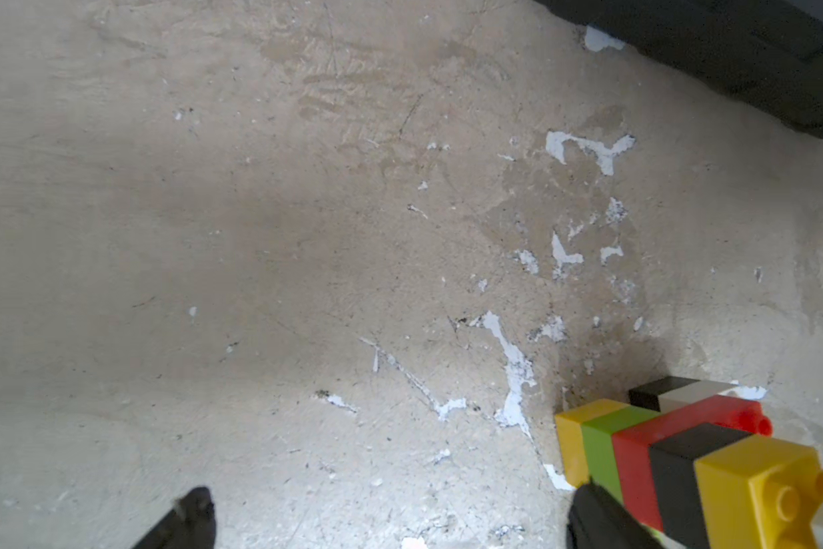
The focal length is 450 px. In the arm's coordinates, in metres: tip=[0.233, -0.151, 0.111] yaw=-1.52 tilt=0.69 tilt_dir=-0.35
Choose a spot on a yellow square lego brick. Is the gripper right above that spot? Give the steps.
Yellow square lego brick: pixel (764, 485)
Spot straight below the gripper: (328, 424)
Gap right in the image ≈ 0.115 m
Gap up in the image ≈ -0.007 m
Image right, in the arm's axes = (cos(yaw), sin(yaw)) = (cos(-1.52), sin(-1.52)) = (0.051, -0.999)
Image up, in the arm's axes = (-sin(yaw), cos(yaw)) = (0.999, 0.051)
Move = gap right * image right + gap up * image up = 0.115 * (0.051, -0.999) + (-0.007) * (0.999, 0.051) = (-0.001, -0.115) m
Goal = tip + move = (0.233, -0.151) + (-0.001, -0.115) = (0.232, -0.266) m
Length of the move = sqrt((-0.001)^2 + (-0.115)^2) = 0.115 m
Lined up (within 0.02 m)? 0.115 >= 0.02, so no
